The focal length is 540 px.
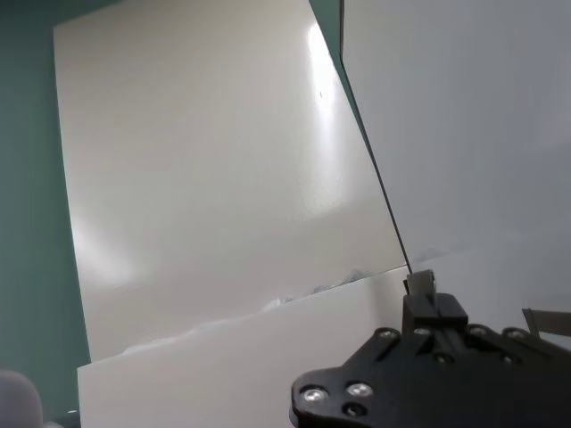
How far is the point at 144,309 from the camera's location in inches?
51.21

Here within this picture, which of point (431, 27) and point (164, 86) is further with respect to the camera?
point (164, 86)

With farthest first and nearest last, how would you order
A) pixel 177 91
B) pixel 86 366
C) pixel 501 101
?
pixel 177 91 > pixel 86 366 > pixel 501 101

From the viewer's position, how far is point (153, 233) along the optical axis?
53.74 inches

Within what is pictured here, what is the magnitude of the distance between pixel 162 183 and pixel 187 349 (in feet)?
1.59

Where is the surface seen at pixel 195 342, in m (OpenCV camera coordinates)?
(-0.201, 0.251, 1.115)

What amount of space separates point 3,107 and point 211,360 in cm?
115.2

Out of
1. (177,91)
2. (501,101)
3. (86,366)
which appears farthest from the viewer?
(177,91)

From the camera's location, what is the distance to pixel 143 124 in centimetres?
148.3

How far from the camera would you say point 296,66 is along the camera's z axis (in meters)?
1.45

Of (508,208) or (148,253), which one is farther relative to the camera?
(148,253)

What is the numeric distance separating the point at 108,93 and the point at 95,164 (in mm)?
223

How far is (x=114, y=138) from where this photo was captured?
148.6 cm

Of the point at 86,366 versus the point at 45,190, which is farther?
the point at 45,190

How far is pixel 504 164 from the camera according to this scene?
36.0 cm

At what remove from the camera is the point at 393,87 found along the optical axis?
0.61 m

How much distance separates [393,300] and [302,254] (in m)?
0.29

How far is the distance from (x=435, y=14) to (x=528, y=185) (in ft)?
0.51

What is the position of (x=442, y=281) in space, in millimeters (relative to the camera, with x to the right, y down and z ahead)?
(179, 72, 648)

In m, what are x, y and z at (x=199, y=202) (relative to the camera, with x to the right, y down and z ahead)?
(-0.238, -0.046, 1.367)

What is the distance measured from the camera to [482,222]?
17.38 inches

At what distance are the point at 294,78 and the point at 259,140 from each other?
0.655ft

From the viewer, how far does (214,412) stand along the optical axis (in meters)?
1.05
